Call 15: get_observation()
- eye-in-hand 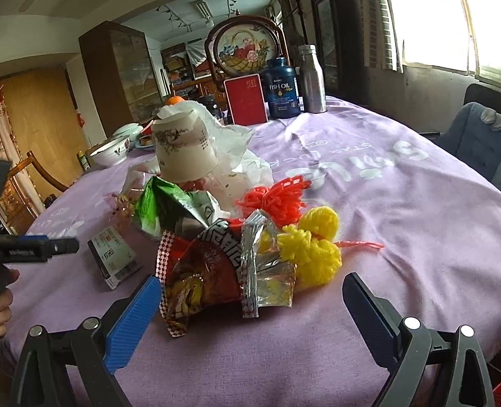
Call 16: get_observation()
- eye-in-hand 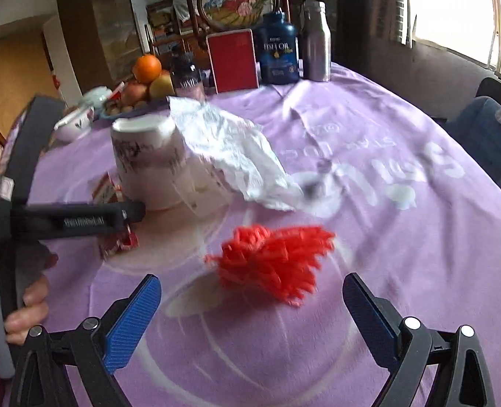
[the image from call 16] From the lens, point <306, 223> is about 18 centimetres away.
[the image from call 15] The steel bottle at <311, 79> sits 58 centimetres from the camera.
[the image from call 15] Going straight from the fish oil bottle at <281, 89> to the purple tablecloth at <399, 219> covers 50 centimetres.
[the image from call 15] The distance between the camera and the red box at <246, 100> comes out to 57 centimetres.
